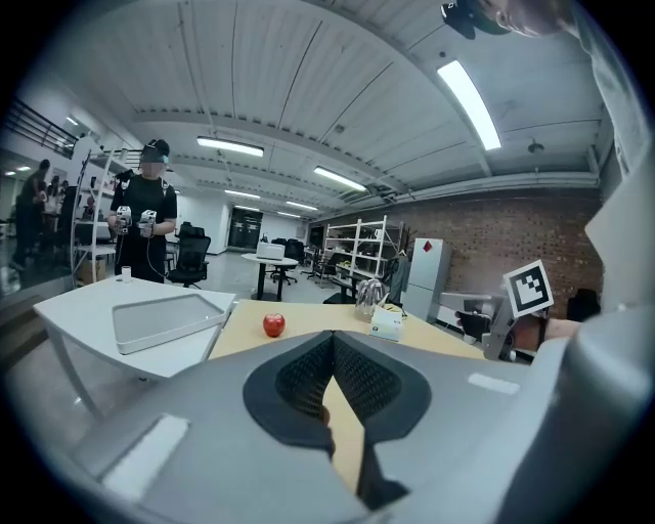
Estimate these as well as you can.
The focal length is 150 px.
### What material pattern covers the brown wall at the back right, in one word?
Brick

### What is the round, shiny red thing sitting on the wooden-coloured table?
It's a red apple.

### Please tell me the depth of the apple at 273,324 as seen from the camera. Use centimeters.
48 cm, roughly.

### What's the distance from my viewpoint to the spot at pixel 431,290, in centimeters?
About 223 cm from the camera.

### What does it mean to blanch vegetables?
Boil them briefly, then chill in ice water.

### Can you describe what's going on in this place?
This looks like a large indoor workshop or lab with a white ceiling and long strip lights, seen from behind a gripper's dark jaws. A person in black with something on their head stands on the left holding white devices, near a white table with a tray on it. Shelves, office chairs and a tall pale cabinet or fridge fill the background.

